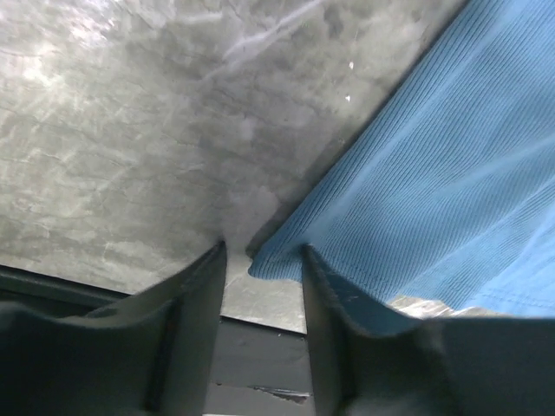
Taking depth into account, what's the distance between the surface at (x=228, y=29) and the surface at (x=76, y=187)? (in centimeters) 8 centimeters
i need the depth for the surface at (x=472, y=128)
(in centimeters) The camera is 12 centimeters from the surface at (x=472, y=128).
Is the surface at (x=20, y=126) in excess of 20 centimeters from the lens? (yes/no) No.
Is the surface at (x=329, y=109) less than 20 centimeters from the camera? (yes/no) Yes.
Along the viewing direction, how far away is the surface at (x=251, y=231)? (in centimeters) 15 centimeters or so.
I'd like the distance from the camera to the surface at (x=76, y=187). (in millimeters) Somewhere near 118 millimeters.
